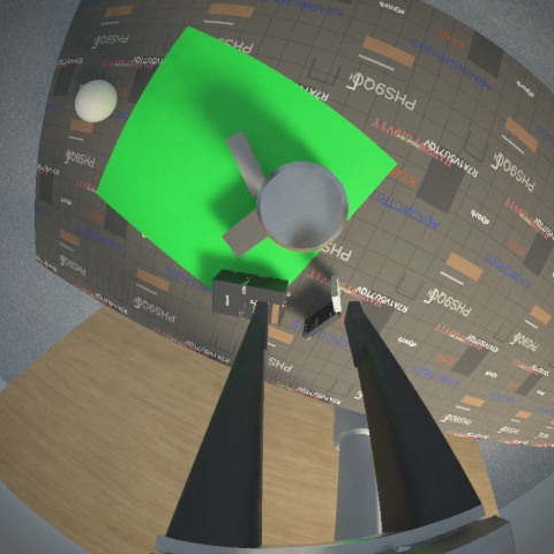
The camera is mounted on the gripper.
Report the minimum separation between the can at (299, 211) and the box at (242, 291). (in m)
0.078 m
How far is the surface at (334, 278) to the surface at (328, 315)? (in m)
0.044 m
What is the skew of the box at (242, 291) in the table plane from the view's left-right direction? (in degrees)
6 deg
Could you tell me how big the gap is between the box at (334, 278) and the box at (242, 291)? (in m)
0.053 m
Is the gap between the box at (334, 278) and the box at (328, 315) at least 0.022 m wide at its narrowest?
no
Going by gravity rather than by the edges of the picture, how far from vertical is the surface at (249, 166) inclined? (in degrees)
89 deg
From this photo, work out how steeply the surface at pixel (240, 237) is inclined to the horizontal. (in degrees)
0 deg
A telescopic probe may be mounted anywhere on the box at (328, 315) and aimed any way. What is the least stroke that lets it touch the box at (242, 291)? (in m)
0.029 m
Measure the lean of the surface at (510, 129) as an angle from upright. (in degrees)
90 deg
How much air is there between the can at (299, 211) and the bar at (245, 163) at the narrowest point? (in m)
0.012 m
